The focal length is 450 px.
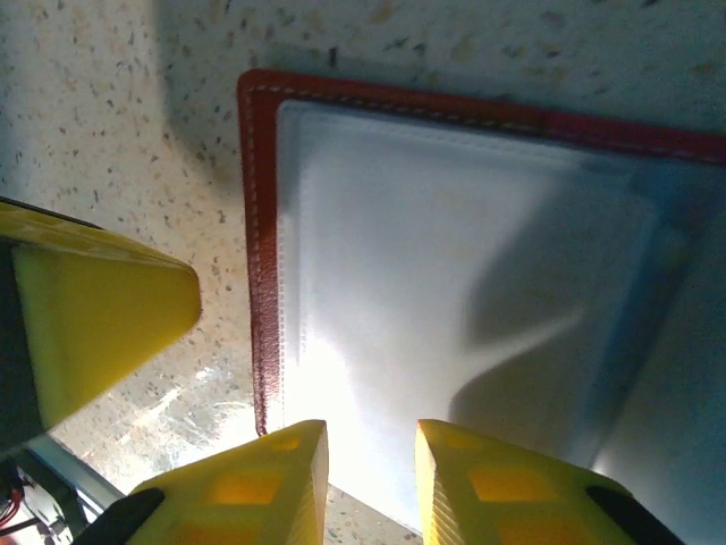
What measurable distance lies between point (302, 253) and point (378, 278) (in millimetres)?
19

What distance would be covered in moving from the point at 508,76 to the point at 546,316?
0.040m

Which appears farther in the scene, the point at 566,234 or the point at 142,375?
the point at 142,375

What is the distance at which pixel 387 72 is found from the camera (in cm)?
7.9

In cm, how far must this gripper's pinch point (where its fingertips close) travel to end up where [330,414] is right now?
2.9

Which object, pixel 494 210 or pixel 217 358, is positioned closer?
pixel 494 210

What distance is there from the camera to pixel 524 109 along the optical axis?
0.069 metres

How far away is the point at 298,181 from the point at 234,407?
9.3 centimetres

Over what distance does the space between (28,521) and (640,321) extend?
49.0 cm

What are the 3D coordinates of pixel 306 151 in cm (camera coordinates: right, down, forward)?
(-1.1, -2.5, 8.8)

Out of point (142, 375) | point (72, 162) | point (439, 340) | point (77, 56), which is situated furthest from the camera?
point (142, 375)

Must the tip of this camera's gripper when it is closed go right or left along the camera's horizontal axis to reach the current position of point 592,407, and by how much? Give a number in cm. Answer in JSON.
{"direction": "right", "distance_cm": 4.1}

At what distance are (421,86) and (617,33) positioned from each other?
0.098 ft

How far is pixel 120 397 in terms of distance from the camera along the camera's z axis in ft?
0.657

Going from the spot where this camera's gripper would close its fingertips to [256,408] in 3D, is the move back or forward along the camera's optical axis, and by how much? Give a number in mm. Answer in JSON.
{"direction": "forward", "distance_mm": 48}

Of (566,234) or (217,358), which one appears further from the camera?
(217,358)

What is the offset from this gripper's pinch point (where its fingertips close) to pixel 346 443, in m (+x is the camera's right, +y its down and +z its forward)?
(-0.006, 0.011, 0.030)

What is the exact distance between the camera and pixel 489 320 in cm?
8.2

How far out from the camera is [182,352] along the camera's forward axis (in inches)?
6.12

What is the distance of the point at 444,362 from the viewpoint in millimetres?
92

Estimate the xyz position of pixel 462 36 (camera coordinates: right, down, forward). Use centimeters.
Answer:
(1.6, -3.8, 7.0)

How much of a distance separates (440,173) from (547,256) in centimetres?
2.2

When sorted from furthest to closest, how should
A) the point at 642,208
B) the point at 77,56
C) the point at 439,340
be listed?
the point at 77,56
the point at 439,340
the point at 642,208

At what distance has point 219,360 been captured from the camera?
0.144 meters

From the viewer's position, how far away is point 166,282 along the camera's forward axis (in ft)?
0.332

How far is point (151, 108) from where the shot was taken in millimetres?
115

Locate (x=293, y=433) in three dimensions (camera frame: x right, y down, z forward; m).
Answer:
(-0.013, 0.029, 0.083)
